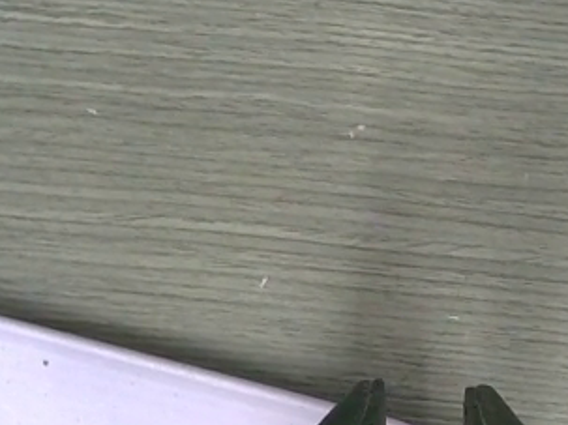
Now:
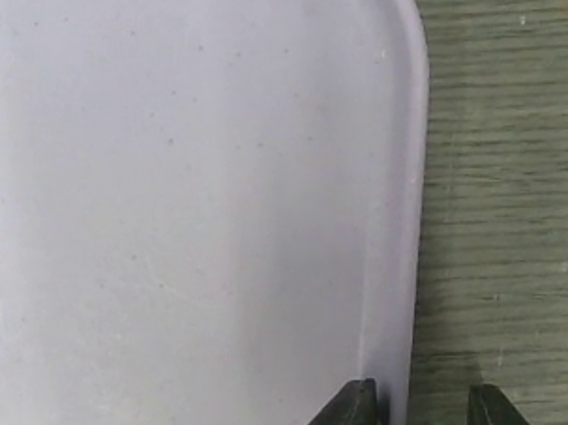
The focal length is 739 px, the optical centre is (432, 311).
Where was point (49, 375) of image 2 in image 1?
out of view
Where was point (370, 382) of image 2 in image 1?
on the gripper
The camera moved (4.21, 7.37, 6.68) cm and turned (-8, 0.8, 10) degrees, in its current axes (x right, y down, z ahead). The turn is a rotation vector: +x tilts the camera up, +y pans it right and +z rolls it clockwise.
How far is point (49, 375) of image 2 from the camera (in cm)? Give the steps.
In image 1: out of view, so can't triangulate
Estimated depth ~ 15.2 cm
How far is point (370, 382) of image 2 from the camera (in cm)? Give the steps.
In image 1: it moves with the camera, so can't triangulate
Estimated depth ~ 14.4 cm
